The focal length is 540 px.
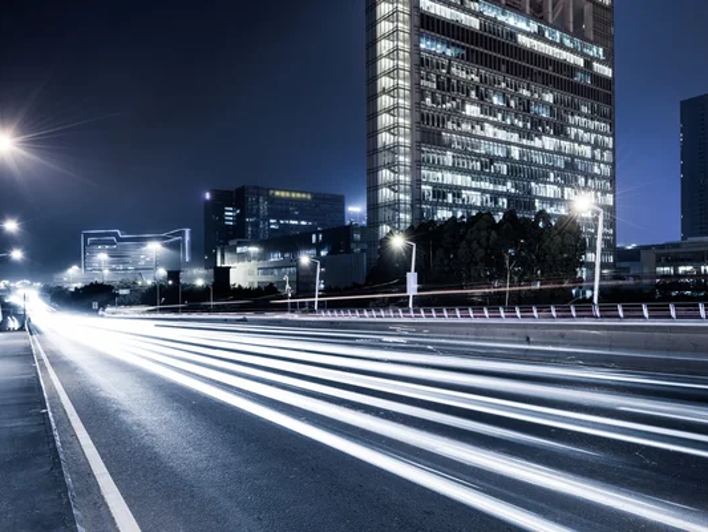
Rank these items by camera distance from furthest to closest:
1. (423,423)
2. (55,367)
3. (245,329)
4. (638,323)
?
(245,329), (638,323), (55,367), (423,423)

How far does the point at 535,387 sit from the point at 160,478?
362 inches

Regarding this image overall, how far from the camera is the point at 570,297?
228 ft

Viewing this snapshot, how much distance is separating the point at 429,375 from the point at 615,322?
2175 centimetres

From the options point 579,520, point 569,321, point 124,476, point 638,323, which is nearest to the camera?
point 579,520

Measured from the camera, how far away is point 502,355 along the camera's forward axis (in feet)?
68.0

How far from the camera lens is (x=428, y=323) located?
4114cm

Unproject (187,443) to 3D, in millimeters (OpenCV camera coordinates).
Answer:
(-2442, 2613, 8001)

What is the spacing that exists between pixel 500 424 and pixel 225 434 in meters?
4.41

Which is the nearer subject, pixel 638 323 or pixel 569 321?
pixel 638 323

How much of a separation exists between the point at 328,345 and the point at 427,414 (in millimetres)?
17029

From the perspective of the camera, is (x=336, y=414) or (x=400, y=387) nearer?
(x=336, y=414)

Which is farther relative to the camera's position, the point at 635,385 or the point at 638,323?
the point at 638,323

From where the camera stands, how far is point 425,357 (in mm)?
20476

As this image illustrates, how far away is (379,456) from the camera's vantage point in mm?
7094

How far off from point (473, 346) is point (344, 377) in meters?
12.2

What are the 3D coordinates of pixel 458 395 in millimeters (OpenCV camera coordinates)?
(2259, 2790, 11644)

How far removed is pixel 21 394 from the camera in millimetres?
11027

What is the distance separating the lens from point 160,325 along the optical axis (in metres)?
53.2

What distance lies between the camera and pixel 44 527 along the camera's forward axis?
467 cm

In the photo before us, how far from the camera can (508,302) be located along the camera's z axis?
224 feet

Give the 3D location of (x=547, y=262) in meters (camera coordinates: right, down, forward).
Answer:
(24.44, -0.39, 68.10)

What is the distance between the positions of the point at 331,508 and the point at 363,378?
9118mm
